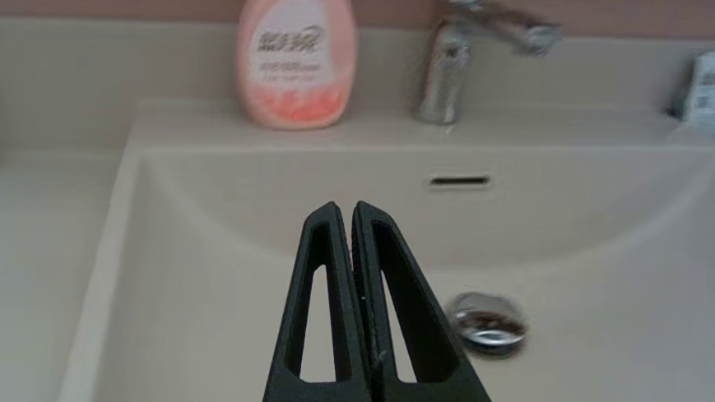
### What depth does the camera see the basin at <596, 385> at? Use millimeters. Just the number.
427

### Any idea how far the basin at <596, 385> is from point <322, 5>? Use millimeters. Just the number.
380

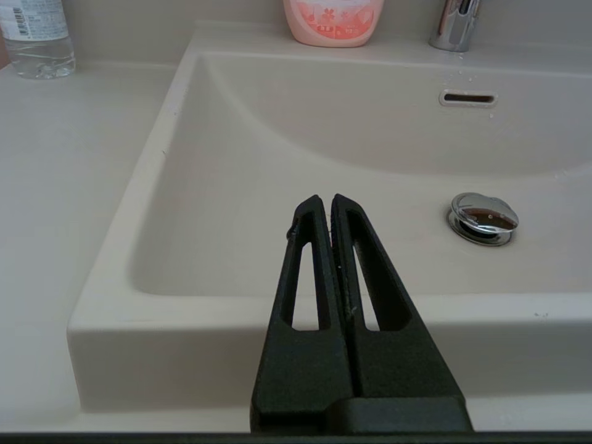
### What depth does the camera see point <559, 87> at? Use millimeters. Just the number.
438

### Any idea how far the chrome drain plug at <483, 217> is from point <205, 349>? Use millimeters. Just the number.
338

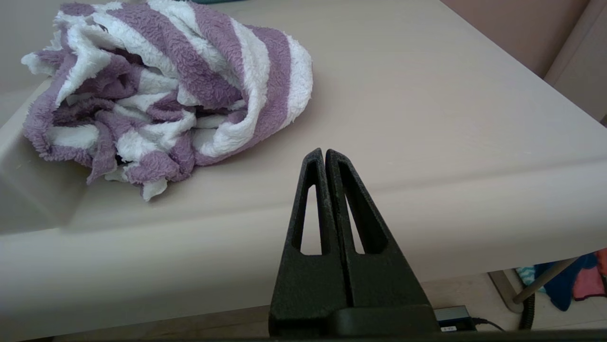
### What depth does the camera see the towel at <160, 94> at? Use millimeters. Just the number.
214

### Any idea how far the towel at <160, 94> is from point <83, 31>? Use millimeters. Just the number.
55

